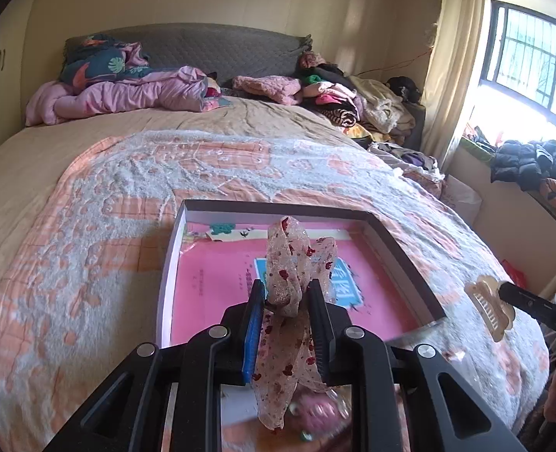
* **sensor-to-shallow dark box at pixel <405, 263> distance:** 29.6 centimetres
* **depth excess of the point at <332, 186> over the point at <181, 366>:** 45.4 centimetres
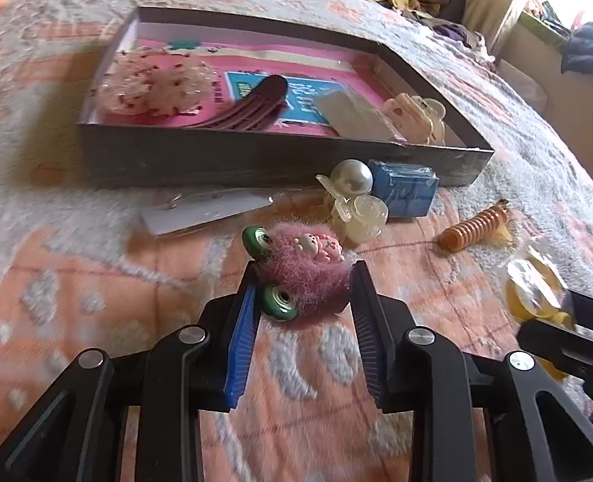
* **sensor-to-pink fuzzy hair clip at pixel <308, 275> distance:** 10.8 centimetres
